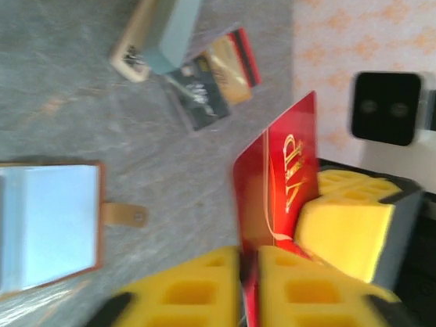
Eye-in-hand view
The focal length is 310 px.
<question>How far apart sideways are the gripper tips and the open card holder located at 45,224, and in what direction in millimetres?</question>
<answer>Should be 167 millimetres left.</answer>
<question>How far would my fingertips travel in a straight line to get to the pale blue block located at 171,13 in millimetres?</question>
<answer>Something like 275 millimetres.</answer>
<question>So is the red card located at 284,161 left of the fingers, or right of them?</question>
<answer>I'd say right.</answer>
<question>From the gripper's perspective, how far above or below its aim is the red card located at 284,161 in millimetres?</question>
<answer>Should be 24 millimetres up.</answer>
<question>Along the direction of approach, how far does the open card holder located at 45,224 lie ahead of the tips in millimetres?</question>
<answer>The open card holder located at 45,224 is 126 millimetres ahead.</answer>
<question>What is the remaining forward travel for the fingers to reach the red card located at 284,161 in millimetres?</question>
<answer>Close to 19 millimetres.</answer>
